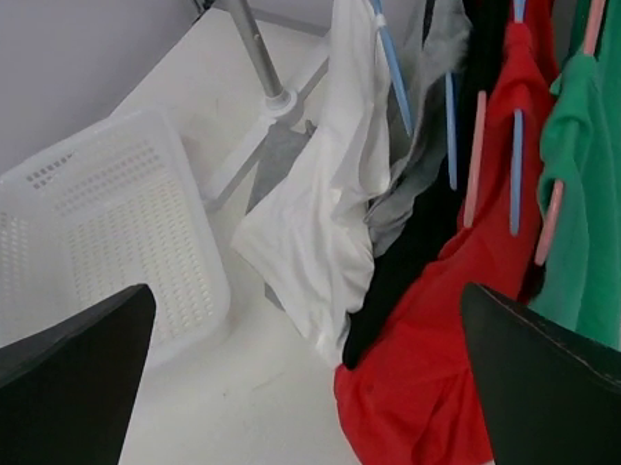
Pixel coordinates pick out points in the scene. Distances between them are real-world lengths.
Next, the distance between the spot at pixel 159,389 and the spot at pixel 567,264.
45.6 cm
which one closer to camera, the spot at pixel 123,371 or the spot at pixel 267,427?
The spot at pixel 123,371
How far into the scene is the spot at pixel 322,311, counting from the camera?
56.9 cm
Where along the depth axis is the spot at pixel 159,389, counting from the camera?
60.0 cm
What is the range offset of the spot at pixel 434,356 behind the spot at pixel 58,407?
38.6 cm
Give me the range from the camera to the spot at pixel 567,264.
31.6 cm
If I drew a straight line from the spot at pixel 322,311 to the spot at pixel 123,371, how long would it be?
44.8 cm
